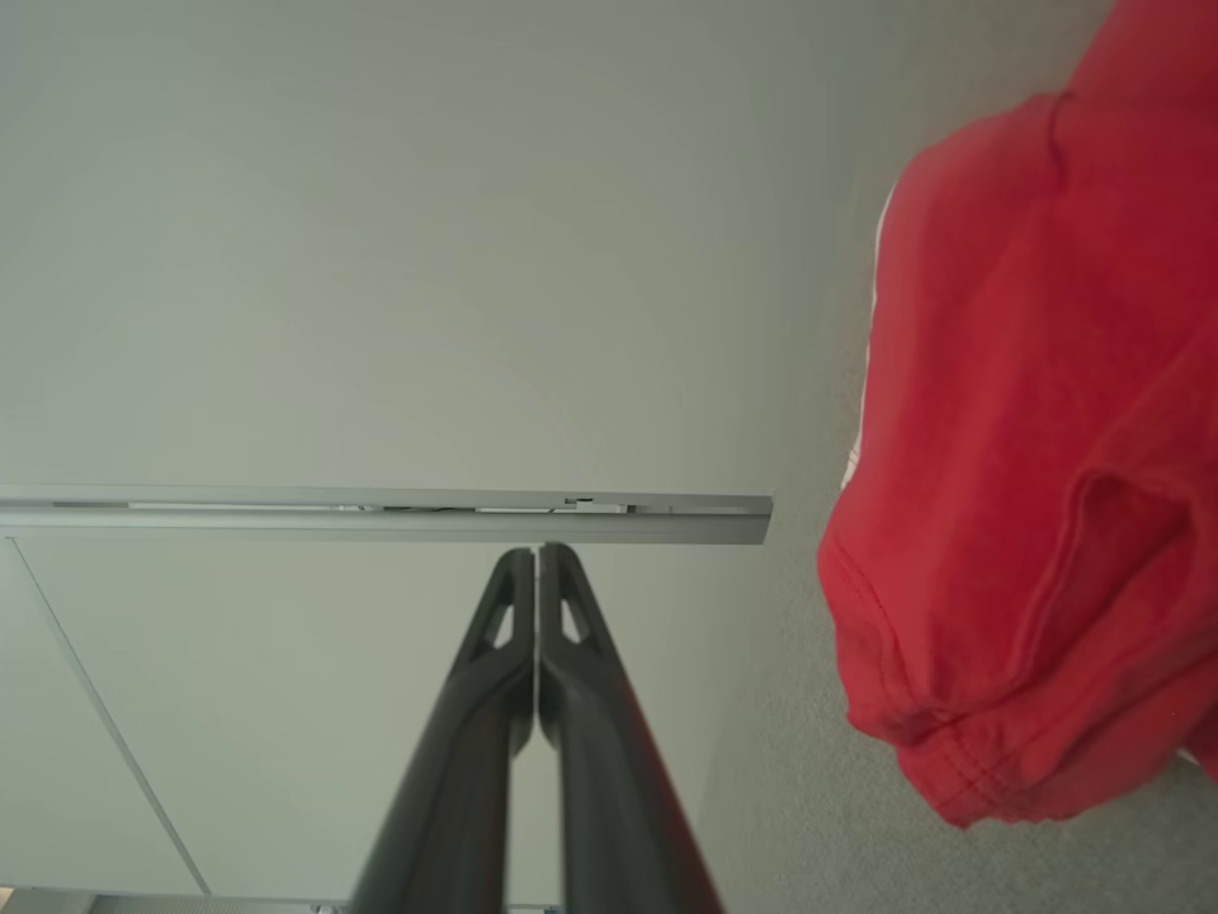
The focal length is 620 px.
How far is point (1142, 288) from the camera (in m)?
0.118
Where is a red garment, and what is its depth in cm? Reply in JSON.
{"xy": [1082, 550], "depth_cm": 11.5}
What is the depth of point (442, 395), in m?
0.714
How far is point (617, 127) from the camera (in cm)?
56.3
